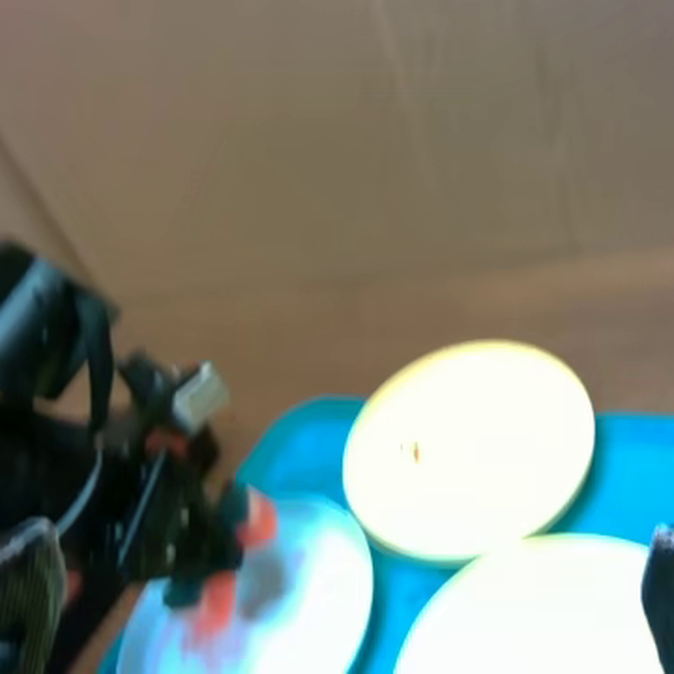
<question>Does the plates fit in 35 cm of space side to side?</question>
<answer>yes</answer>
